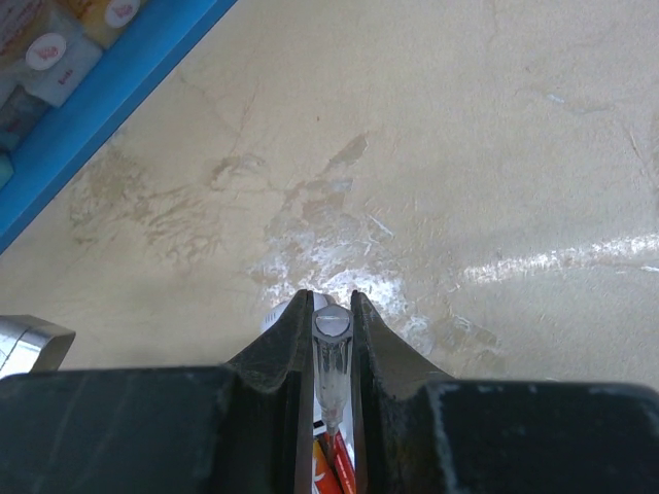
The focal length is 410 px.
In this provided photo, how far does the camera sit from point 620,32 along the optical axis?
0.672 feet

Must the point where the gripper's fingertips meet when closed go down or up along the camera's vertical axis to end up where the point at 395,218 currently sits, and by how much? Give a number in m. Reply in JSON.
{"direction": "up", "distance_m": 0.038}

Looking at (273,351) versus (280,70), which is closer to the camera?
(273,351)

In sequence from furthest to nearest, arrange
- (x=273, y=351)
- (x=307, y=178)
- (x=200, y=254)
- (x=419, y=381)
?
1. (x=200, y=254)
2. (x=307, y=178)
3. (x=273, y=351)
4. (x=419, y=381)

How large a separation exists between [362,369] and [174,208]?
0.26 meters

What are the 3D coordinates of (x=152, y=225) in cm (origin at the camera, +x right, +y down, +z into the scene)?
(-14.2, -2.1, 31.1)

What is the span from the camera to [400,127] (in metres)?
0.24

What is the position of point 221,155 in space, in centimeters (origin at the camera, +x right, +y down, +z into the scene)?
(-8.5, -7.1, 29.6)

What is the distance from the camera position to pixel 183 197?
0.995ft

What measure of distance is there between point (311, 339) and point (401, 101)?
0.19m

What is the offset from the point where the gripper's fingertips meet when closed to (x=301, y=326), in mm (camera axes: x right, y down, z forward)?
(-8, 1, -43)

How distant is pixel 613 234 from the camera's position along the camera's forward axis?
0.19 metres

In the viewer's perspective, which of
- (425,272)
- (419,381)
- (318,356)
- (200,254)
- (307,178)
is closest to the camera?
(419,381)

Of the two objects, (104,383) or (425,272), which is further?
(425,272)

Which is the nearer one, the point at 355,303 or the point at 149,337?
the point at 355,303

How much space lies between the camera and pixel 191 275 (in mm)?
287

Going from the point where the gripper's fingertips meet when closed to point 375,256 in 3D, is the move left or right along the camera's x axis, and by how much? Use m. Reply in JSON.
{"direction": "right", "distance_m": 0.023}

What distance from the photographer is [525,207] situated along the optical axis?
0.684 ft

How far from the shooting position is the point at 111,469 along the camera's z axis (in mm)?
30

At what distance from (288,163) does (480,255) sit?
0.14 metres

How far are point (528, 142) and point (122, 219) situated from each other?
0.30 metres

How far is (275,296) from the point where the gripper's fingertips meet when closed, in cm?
11.5

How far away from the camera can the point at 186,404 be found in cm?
3.3

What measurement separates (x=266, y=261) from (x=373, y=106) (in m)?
0.12

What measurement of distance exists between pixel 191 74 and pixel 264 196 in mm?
135

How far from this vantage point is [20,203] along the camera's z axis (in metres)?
0.36

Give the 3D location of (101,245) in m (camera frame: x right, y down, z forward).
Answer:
(-0.194, -0.006, 0.330)
